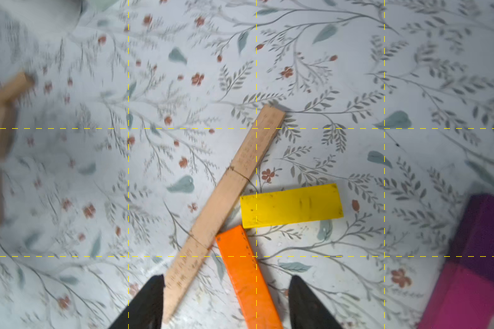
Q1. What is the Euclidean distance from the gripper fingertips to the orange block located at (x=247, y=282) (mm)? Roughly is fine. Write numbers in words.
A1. One hundred eleven millimetres.

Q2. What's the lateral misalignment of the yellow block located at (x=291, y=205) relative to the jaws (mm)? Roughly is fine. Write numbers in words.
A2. Right fifty-eight millimetres.

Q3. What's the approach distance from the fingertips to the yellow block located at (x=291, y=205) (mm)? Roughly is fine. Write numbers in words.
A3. One hundred one millimetres.

